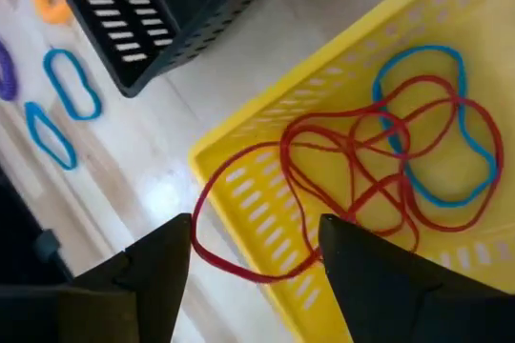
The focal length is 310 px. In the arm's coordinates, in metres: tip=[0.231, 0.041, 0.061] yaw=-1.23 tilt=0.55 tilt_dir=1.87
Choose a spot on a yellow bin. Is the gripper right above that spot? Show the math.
Yellow bin: pixel (254, 199)
Where the gripper would land: (316, 170)
Gap right in the image ≈ -0.019 m
Gap up in the image ≈ -0.008 m
Image right, in the arm's axes = (cos(yaw), sin(yaw)) = (cos(-1.23), sin(-1.23)) = (0.334, -0.942)
Image up, in the arm's axes = (-sin(yaw), cos(yaw)) = (0.942, 0.334)
Move = gap right × image right + gap up × image up = -0.019 × (0.334, -0.942) + (-0.008) × (0.942, 0.334) = (-0.014, 0.015) m
Goal = tip + move = (0.231, 0.041) + (-0.014, 0.015) = (0.217, 0.056) m
Length of the move = √((-0.014)² + 0.015²) = 0.021 m
Lined up (within 0.02 m)? 0.021 ≥ 0.02, so no
